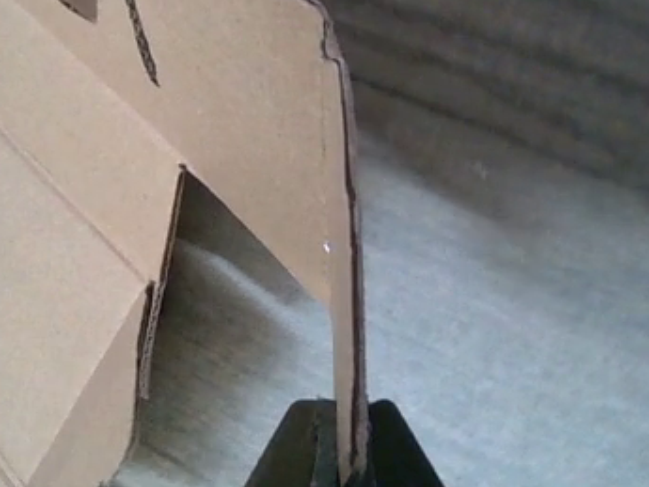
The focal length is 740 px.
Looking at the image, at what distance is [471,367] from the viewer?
0.202 metres

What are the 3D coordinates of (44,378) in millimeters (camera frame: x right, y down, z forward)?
(-88, 42, 234)

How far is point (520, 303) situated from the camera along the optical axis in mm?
194

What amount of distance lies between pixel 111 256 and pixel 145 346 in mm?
29

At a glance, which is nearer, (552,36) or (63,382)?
(552,36)

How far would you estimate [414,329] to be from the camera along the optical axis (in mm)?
207

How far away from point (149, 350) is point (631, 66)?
157mm

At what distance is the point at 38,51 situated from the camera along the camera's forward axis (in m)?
0.218

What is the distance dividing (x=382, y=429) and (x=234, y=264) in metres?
0.148

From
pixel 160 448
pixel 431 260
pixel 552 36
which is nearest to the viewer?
pixel 552 36

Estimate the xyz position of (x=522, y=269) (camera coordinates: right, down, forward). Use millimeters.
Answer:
(52, 7, 193)

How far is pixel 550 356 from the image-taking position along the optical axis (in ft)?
0.634

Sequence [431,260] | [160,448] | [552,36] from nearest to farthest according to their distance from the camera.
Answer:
[552,36] < [431,260] < [160,448]

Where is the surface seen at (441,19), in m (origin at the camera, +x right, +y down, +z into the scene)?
(0.031, -0.060, 0.191)

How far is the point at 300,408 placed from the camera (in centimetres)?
8.9

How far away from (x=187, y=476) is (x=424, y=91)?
5.69 inches

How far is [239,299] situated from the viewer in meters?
0.227

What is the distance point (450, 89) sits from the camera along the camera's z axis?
0.193 meters

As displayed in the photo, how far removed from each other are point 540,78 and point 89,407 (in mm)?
162

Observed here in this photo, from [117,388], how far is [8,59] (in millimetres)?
108

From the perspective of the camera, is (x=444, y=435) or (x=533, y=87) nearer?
(x=533, y=87)

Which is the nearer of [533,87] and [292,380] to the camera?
[533,87]

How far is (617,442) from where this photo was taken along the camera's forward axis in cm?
19.0
